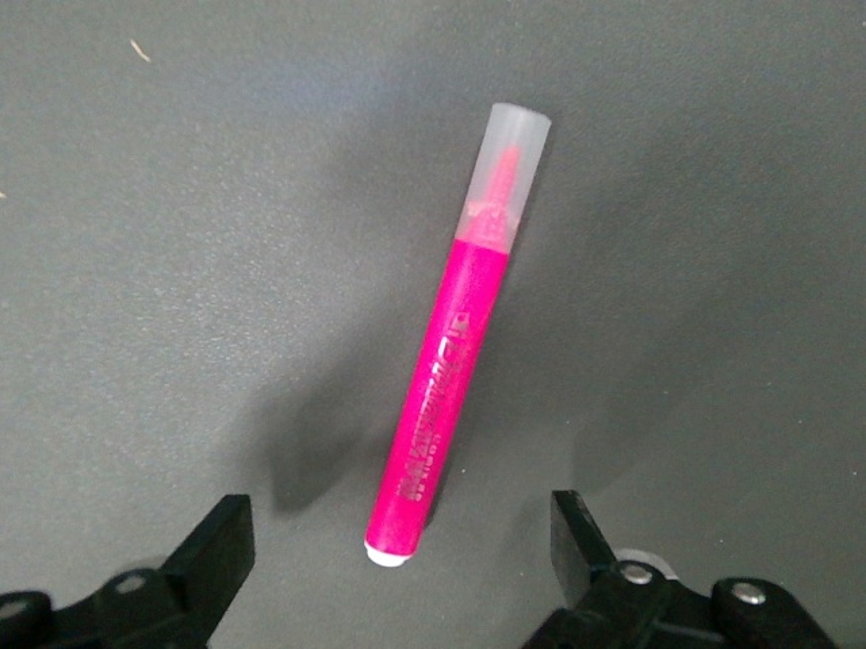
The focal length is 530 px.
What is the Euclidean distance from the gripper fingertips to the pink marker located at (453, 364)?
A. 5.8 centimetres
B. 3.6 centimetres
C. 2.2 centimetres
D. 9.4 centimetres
A. 5.8 centimetres
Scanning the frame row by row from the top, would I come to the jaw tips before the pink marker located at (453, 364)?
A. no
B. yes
A. no
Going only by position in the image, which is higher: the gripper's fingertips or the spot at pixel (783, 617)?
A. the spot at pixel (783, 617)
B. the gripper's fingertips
B. the gripper's fingertips
